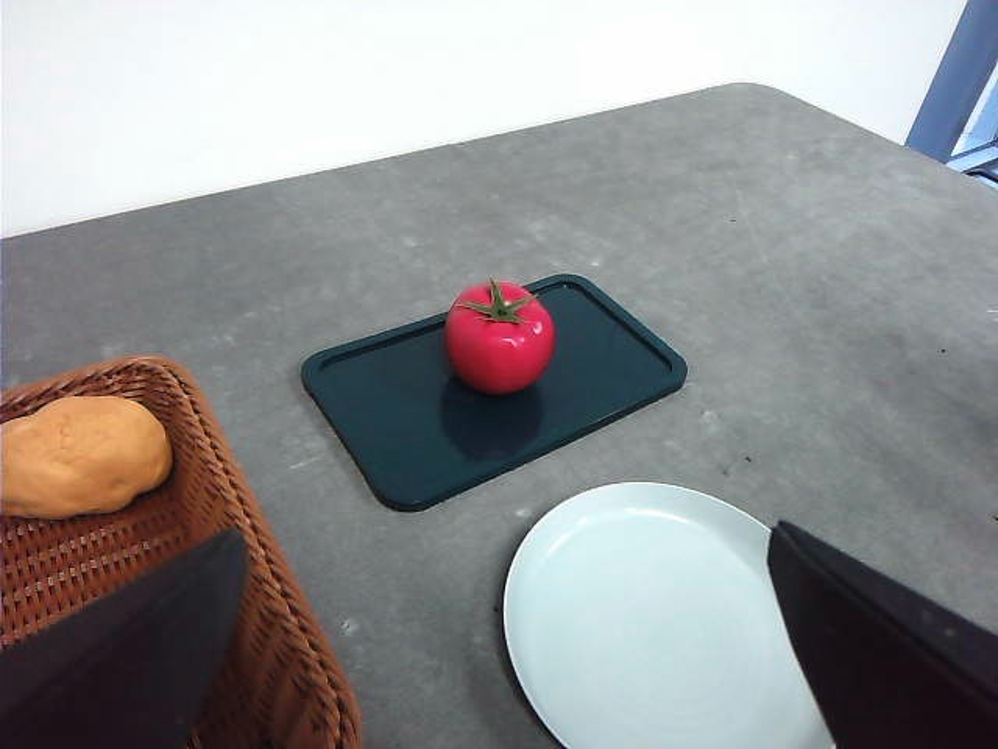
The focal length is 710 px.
In this image, is the orange-yellow fruit at column 81, row 454 less than 500 mm from the tips of the fingers?
yes
In this image, is the tray at column 618, row 372 less than 1000 mm from the tips of the fingers?
yes
In this image, is the plate at column 655, row 623 less than 140 mm from the tips of the fingers?
no
